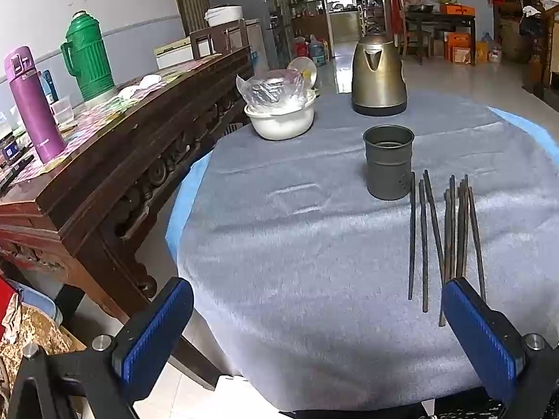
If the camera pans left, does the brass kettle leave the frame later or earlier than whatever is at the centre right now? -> Earlier.
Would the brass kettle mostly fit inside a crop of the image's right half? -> Yes.
